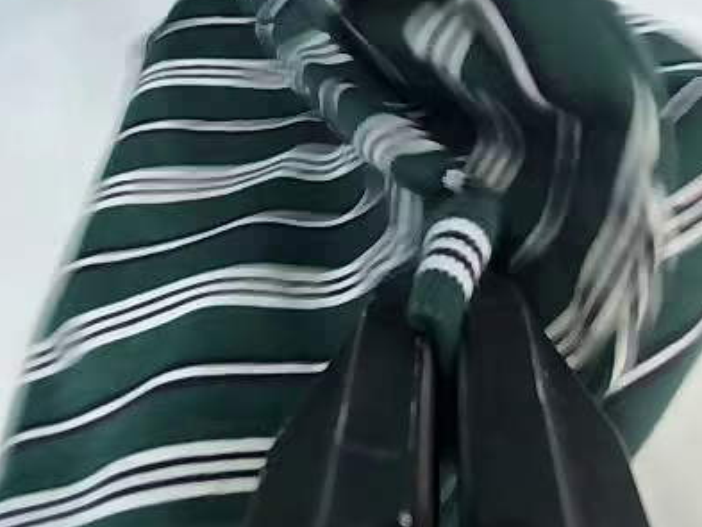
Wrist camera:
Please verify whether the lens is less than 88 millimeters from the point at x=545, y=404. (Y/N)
Y
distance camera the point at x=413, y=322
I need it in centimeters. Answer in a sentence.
The point at x=413, y=322 lies at roughly 6.9 centimeters from the camera.
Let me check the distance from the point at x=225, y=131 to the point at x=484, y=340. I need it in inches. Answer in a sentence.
Measured in 3D, the distance from the point at x=225, y=131 to the point at x=484, y=340 is 5.1 inches.
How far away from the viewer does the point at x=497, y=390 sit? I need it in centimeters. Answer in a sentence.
Measured from the camera, the point at x=497, y=390 is 6.0 centimeters away.
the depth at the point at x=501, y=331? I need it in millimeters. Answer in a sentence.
The camera is separated from the point at x=501, y=331 by 66 millimeters.
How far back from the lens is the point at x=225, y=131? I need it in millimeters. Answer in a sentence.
The range from the camera to the point at x=225, y=131 is 171 millimeters.
